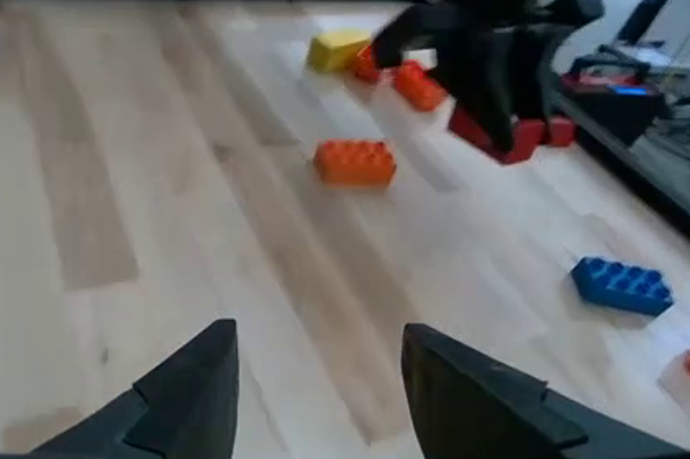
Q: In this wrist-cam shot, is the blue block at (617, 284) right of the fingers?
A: yes
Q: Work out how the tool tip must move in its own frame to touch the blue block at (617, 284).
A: right: 9.8 inches; down: 4.4 inches; forward: 10.8 inches
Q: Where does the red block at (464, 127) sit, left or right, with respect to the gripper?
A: right
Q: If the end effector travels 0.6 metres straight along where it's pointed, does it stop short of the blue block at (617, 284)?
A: no
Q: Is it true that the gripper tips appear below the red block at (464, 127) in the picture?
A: yes
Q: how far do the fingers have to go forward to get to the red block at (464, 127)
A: 12.2 inches
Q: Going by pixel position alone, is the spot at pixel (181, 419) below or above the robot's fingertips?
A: below
